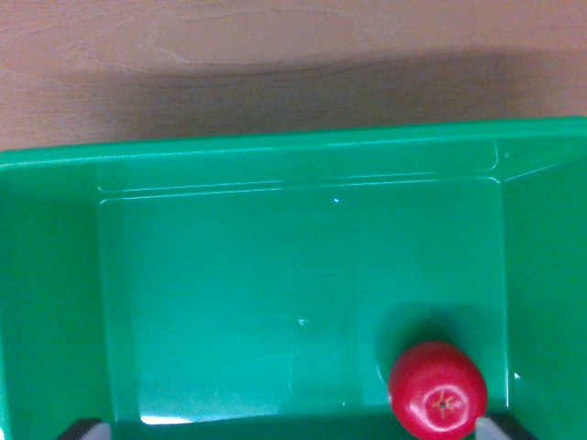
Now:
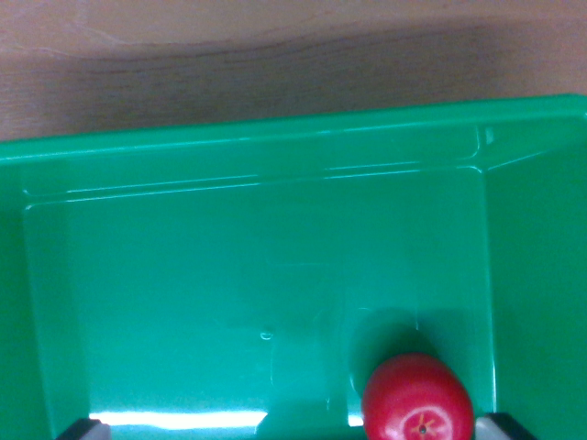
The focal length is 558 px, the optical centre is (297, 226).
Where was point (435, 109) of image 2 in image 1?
[462, 126]
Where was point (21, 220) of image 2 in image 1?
[94, 213]
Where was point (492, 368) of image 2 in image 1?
[505, 360]
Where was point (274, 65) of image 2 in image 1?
[318, 84]
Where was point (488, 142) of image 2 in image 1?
[505, 156]
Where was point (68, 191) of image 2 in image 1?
[134, 189]
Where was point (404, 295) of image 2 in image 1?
[426, 290]
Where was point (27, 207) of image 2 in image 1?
[101, 202]
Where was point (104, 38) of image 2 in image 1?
[171, 57]
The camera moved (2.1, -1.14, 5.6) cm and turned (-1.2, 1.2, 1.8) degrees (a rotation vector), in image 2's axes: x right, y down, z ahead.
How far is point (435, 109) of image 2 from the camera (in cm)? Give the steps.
Match in image 1: (462, 126)
Lens distortion: small
With the camera's turn undone = (462, 126) rotated by (1.2, -1.2, -1.8) degrees = (447, 110)
Parallax in x = 447 - 435 = 12 px
Pixels from centre = 447 - 297 = 150 px
Depth = (focal length * move right - pixels from centre * move ahead) / parallax = (558 * 2.1 - 150 * 5.6) / 12 = (1171.8 - 840) / 12 = 331.8 / 12 = 27.7 cm
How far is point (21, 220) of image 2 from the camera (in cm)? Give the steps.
Match in image 1: (94, 213)
Lens distortion: small
With the camera's turn undone = (94, 213) rotated by (1.2, -1.2, -1.8) degrees = (80, 208)
Parallax in x = 80 - 21 = 59 px
Pixels from centre = 80 - 297 = -217 px
Depth = (focal length * move right - pixels from centre * move ahead) / parallax = (558 * 2.1 - (-217) * 5.6) / 59 = (1171.8 - (-1215.2)) / 59 = 2387 / 59 = 40.5 cm
